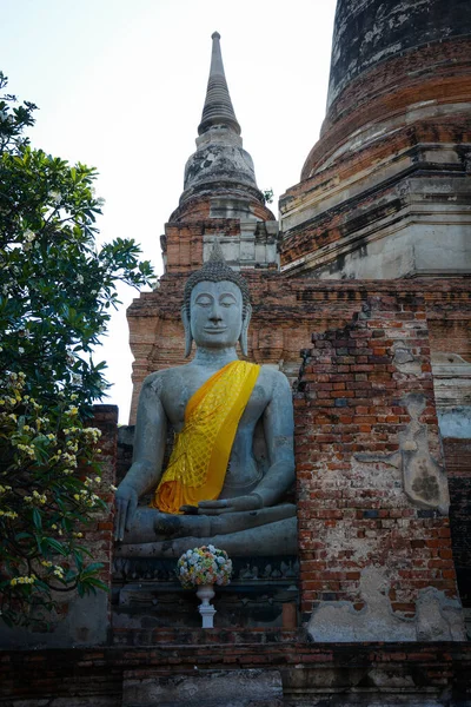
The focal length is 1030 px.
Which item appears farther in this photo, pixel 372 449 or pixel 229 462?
pixel 229 462

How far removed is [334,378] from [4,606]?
8.06 feet

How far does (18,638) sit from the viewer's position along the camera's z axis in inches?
231

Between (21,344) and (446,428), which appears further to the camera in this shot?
(446,428)

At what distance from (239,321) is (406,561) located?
313 centimetres

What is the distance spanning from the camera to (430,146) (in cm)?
1441

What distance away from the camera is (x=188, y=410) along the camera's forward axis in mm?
7938

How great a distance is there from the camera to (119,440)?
8.35 m

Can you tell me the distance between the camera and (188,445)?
7.74 m

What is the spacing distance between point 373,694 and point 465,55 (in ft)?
41.6

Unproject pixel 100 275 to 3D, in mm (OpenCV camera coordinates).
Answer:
(-912, -530, 6977)

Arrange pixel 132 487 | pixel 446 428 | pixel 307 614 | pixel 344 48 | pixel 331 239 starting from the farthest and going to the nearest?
pixel 344 48, pixel 331 239, pixel 446 428, pixel 132 487, pixel 307 614

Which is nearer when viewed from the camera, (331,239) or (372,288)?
(372,288)

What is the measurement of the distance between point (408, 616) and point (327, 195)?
10368 millimetres

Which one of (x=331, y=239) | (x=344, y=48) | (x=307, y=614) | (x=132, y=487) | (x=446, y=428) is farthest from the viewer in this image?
(x=344, y=48)

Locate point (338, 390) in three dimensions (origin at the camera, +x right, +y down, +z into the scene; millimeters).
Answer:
(659, 237, 6594)

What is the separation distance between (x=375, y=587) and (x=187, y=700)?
1.33 metres

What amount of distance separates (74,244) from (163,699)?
3142 millimetres

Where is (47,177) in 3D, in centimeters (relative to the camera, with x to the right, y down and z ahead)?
(-127, -119, 696)

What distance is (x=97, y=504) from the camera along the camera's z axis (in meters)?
5.75

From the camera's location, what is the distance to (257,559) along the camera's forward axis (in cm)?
693

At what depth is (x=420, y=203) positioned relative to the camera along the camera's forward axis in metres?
13.6

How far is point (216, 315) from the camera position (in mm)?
8430
